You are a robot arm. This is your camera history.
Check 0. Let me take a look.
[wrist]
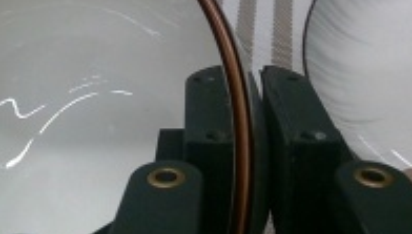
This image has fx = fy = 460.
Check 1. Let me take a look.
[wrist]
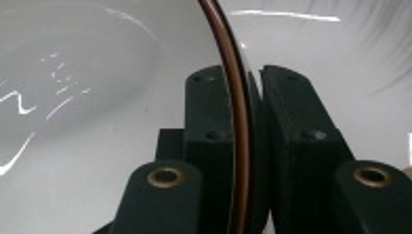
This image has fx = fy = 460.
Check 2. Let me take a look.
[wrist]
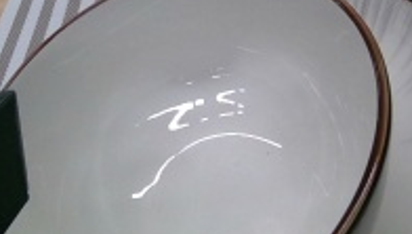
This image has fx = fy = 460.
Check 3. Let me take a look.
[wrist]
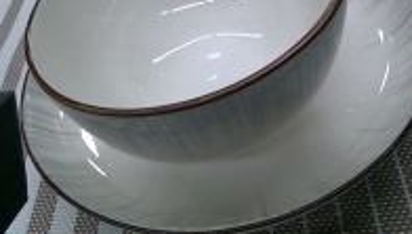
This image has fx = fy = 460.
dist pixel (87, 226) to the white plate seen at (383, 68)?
around 14.2 centimeters
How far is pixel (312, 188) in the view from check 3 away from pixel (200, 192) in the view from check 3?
around 4.5 centimeters
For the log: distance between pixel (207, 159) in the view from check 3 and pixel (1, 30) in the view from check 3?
around 21.9 centimeters
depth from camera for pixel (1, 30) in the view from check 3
around 30.5 centimeters
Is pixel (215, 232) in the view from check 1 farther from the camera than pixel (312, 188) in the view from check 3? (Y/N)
N
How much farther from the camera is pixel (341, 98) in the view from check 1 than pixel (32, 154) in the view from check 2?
2.4 centimeters
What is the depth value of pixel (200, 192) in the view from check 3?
around 18.4 centimeters
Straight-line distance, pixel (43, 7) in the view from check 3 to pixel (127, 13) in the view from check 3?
around 4.0 centimeters
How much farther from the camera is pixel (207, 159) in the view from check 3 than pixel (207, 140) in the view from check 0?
7.4 centimeters
